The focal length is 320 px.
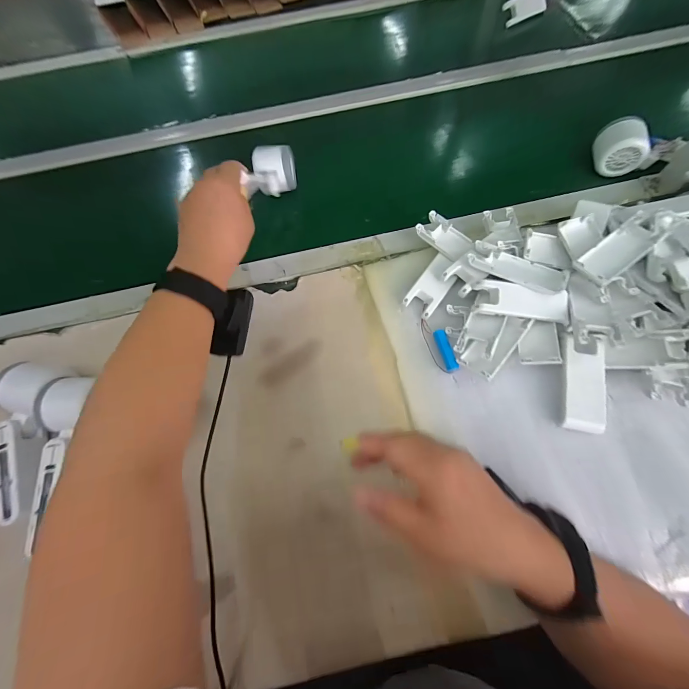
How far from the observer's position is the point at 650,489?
11.88 inches

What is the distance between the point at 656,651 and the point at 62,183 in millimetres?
1529

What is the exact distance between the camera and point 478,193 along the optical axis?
4.144ft

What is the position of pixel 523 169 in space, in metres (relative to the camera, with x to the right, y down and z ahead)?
(0.609, -0.595, 1.070)

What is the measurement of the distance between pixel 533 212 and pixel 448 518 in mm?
428

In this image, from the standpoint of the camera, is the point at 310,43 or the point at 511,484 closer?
the point at 511,484

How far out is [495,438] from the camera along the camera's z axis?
32.3 centimetres

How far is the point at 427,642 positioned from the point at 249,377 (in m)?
0.304

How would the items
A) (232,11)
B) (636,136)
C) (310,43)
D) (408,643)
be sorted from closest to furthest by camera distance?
(408,643), (636,136), (232,11), (310,43)

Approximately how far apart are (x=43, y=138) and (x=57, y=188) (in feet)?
1.289

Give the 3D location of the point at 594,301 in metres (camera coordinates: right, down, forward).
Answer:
(0.273, -0.047, 0.343)

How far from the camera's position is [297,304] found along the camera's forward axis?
41.1 cm

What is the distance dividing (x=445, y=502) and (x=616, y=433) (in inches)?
9.60

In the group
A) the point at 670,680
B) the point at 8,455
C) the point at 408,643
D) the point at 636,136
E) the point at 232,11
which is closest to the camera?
the point at 670,680

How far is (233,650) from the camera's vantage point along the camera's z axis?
27.5 cm

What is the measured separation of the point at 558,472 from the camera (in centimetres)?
31.2

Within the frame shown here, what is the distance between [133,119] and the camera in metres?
1.332

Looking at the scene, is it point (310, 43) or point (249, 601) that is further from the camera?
point (310, 43)

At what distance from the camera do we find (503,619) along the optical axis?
0.892ft

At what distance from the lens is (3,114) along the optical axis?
1073 millimetres

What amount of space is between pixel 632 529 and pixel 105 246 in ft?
4.856

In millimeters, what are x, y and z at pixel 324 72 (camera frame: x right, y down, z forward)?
(-84, -1145, 1326)

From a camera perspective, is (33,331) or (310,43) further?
(310,43)
